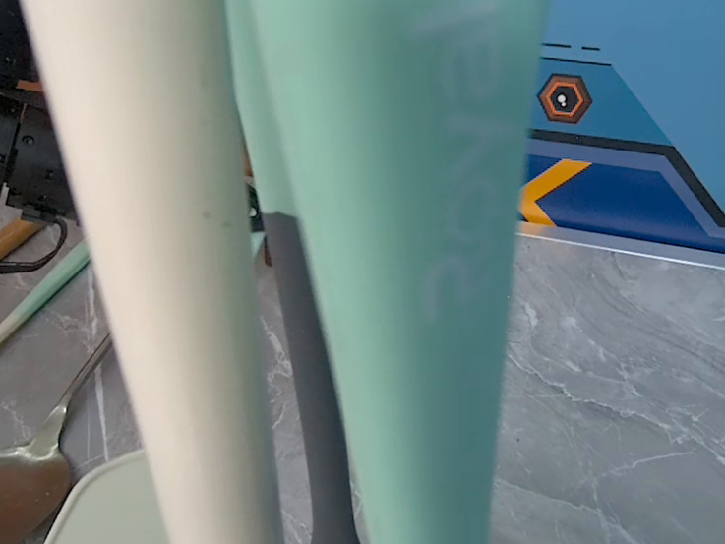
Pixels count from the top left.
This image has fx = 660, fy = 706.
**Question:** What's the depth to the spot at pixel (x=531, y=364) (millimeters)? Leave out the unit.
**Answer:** 486

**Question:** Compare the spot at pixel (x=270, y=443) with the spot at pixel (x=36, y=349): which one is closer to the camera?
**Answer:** spot at pixel (x=270, y=443)

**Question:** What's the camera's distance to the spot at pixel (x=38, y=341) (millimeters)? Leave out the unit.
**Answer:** 562

